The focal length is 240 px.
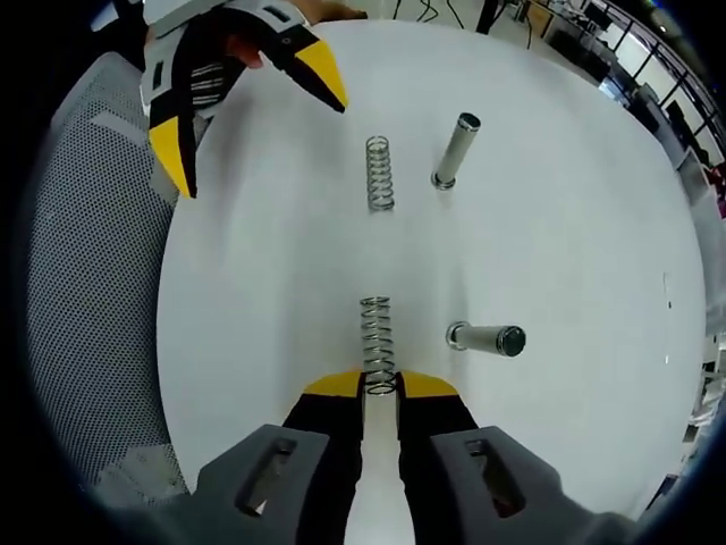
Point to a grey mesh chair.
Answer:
(90, 283)

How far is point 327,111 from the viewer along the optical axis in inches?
6.70

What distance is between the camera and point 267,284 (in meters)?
0.134

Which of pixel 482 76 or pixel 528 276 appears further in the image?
pixel 482 76

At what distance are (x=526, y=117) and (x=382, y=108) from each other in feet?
0.512

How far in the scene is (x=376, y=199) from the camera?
0.147 metres

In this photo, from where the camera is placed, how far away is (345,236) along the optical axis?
0.141 metres

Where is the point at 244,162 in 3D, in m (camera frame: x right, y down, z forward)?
(-0.101, -0.084, 0.158)

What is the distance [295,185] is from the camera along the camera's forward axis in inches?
5.94

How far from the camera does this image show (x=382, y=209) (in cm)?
14.5

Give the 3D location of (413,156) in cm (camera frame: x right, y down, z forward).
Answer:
(3.0, -8.0, 15.7)

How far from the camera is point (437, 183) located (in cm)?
15.0

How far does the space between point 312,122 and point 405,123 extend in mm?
76

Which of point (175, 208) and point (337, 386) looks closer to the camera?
point (337, 386)

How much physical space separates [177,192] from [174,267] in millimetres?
83

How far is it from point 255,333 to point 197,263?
0.069 metres

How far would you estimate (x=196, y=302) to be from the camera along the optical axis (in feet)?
0.430

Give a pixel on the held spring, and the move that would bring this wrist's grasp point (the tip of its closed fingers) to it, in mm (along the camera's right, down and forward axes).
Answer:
(377, 328), offset (-1, -29, 2)

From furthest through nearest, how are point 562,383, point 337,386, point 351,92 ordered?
point 351,92 > point 562,383 > point 337,386
